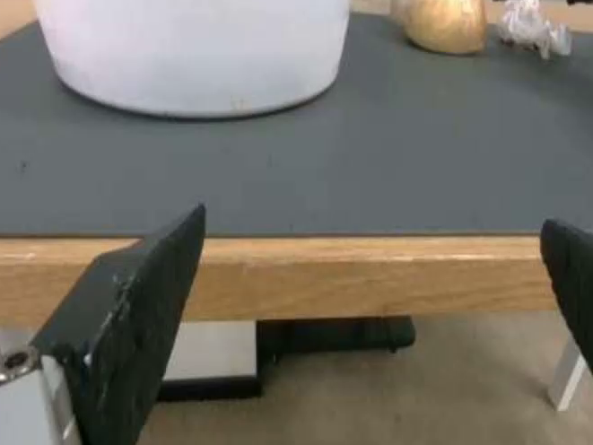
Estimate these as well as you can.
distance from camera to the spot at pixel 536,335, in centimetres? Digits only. 129.7
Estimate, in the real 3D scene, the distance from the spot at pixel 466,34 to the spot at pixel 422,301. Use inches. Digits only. 11.0
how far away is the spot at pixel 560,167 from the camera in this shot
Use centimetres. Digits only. 23.5
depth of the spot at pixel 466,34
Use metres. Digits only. 0.390
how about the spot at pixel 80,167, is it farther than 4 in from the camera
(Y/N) Y
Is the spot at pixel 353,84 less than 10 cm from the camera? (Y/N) N
